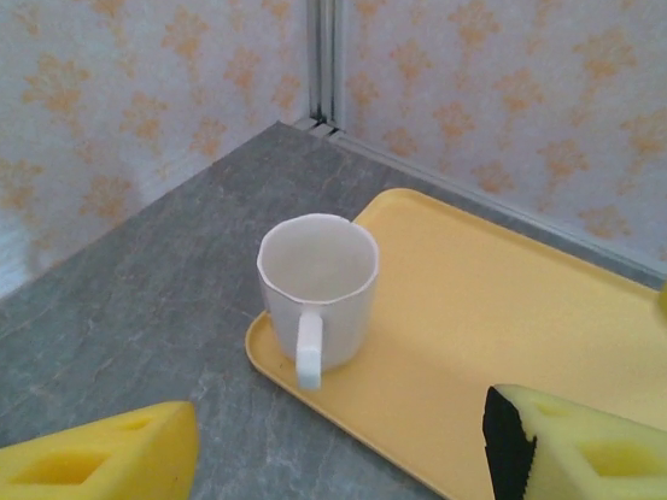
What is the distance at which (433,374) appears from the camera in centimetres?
38.8

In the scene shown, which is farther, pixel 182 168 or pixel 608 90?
pixel 182 168

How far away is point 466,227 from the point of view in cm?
50.8

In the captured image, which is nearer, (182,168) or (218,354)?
(218,354)

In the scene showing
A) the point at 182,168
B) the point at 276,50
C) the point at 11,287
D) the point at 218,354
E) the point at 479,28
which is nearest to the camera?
the point at 218,354

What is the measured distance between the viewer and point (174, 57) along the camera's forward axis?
0.484m

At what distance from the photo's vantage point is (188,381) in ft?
1.262

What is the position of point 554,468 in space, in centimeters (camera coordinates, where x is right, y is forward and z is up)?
(3.0, 6.5, -3.0)

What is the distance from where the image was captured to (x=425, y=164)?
2.215 feet

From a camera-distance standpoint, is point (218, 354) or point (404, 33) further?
point (404, 33)

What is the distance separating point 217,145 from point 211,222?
0.413ft

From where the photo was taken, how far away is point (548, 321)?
16.71 inches

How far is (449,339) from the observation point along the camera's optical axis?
411 mm

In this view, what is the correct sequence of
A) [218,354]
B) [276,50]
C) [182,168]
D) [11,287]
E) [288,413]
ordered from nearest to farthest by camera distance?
[288,413] < [218,354] < [11,287] < [182,168] < [276,50]

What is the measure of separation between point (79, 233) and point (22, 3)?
21.5 cm

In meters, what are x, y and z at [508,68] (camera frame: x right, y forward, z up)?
(0.196, 0.524, 0.204)

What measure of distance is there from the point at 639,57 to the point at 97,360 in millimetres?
563

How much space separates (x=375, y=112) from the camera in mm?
675

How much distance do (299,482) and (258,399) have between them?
0.071 metres

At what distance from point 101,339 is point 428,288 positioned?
29.6 centimetres

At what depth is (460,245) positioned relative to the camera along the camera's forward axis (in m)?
0.490

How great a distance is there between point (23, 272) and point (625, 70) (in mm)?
615

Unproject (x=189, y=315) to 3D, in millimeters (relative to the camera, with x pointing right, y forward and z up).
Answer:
(-130, 430, -59)
